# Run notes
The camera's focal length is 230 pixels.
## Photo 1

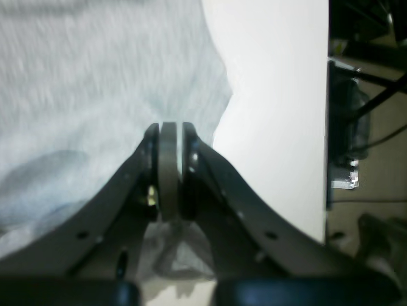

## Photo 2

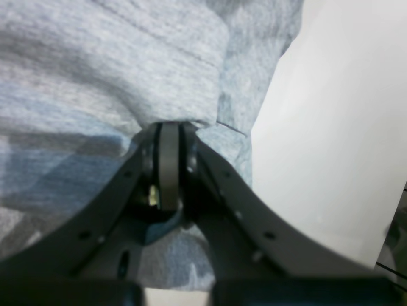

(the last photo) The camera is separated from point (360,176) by 0.241 m.
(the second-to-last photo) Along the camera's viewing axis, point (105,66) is 0.180 m out.
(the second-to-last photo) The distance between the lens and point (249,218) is 0.066 m.
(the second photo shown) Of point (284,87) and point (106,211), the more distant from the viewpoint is point (284,87).
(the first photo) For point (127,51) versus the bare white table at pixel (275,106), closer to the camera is point (127,51).
